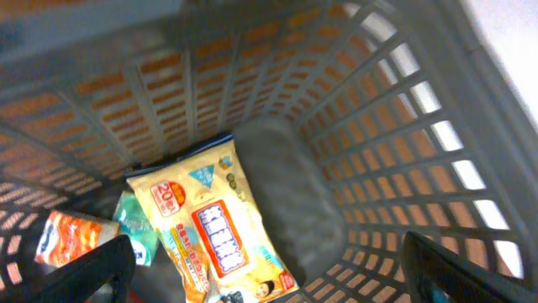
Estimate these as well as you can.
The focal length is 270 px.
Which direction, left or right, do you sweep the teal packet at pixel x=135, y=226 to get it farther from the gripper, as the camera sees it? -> Left.
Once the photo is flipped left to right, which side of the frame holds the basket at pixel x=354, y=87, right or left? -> Left.
